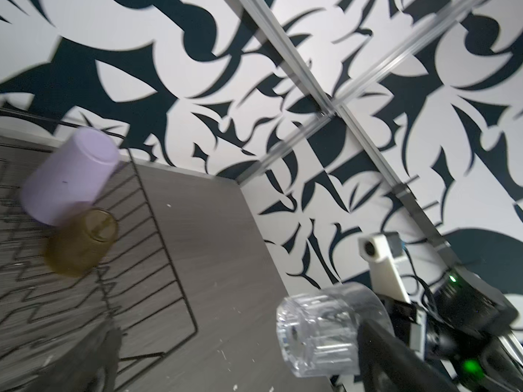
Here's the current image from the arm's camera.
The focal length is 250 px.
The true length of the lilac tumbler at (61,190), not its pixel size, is one hundred fifty-three millimetres.
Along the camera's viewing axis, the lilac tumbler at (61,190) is three hundred twenty-eight millimetres out.
